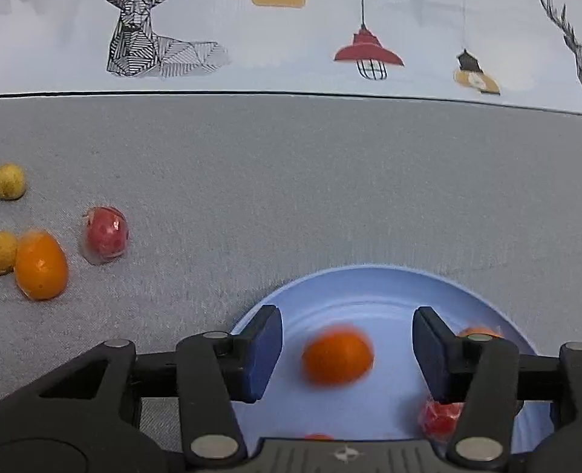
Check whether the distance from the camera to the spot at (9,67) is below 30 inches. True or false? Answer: true
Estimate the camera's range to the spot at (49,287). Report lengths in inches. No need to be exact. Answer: Maybe 9 inches.
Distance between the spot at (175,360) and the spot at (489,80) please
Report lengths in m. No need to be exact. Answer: Approximately 0.52 metres.
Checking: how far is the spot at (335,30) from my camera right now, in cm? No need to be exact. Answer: About 45 centimetres from the camera.
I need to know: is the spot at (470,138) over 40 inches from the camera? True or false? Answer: false
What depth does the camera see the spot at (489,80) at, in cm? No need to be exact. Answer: Close to 49 centimetres.
